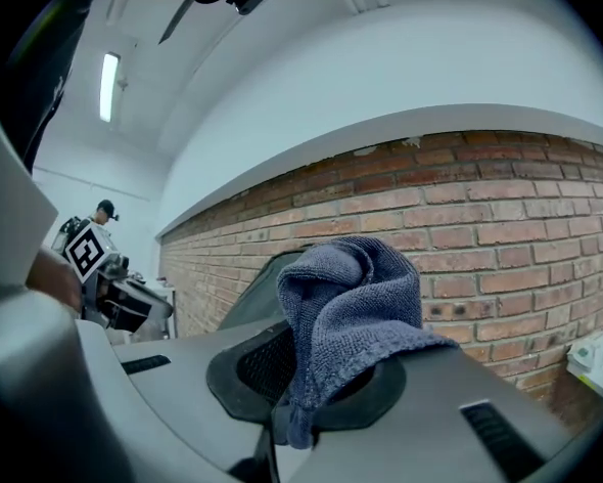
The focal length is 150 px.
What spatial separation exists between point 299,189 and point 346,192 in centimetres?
19.1

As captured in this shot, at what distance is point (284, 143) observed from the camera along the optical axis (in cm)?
45.2

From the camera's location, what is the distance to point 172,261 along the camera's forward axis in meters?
1.592

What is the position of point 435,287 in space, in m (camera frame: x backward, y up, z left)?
(-0.287, -0.110, -0.317)

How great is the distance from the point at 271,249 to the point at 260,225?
0.134 metres

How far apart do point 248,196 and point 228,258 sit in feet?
1.120

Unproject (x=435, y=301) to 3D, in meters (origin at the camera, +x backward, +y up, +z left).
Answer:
(-0.280, -0.144, -0.317)

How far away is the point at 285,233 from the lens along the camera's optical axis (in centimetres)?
57.7

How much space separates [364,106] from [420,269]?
1.432 feet

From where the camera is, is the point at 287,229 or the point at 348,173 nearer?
the point at 348,173

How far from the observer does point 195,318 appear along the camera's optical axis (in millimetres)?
981

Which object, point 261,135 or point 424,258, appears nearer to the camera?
point 424,258

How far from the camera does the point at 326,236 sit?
0.479 meters

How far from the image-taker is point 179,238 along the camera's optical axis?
1496 mm

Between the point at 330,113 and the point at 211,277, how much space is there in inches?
40.13

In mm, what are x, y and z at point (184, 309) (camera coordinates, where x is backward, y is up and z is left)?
(-1157, -611, 1059)

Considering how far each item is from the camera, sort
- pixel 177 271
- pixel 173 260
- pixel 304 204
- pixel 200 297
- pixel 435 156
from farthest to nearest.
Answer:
pixel 173 260, pixel 177 271, pixel 200 297, pixel 304 204, pixel 435 156

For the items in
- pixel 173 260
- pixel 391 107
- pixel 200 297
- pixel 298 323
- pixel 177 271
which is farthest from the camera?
pixel 173 260

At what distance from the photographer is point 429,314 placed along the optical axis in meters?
0.283

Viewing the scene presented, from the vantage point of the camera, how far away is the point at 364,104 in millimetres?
304

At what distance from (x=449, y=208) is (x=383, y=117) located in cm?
27.8

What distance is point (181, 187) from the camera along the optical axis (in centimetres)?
126.4

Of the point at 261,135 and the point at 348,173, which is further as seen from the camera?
the point at 261,135
